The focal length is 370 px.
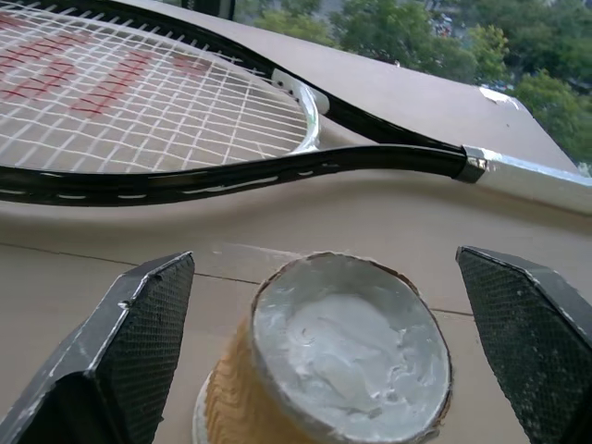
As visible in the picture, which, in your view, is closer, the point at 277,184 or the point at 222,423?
the point at 222,423

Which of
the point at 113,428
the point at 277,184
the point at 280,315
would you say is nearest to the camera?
the point at 113,428

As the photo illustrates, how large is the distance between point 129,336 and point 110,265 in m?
0.106

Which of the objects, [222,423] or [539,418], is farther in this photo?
[222,423]

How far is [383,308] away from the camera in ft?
0.313

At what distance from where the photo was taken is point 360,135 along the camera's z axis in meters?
0.298

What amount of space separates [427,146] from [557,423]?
0.795 feet

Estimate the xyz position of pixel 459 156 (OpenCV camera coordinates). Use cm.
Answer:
(12.6, -4.9, 27.1)

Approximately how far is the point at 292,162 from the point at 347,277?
0.127 m

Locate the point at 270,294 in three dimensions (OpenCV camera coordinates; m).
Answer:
(-0.005, 0.018, 0.092)

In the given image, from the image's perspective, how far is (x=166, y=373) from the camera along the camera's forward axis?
7.7 cm

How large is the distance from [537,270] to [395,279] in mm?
34

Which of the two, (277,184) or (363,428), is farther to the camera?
(277,184)

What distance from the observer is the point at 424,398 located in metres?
0.084

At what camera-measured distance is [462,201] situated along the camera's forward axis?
27.6cm

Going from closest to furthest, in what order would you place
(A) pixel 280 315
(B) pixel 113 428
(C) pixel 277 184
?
(B) pixel 113 428 < (A) pixel 280 315 < (C) pixel 277 184

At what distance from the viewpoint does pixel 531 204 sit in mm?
298

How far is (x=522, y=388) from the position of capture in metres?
0.075

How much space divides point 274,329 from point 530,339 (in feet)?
0.175

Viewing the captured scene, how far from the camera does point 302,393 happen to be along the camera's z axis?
76 mm

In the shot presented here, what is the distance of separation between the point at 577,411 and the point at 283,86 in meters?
0.277

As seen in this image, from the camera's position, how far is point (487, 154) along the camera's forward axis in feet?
0.920

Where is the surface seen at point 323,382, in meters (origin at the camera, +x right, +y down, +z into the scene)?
(0.007, 0.035, 0.079)
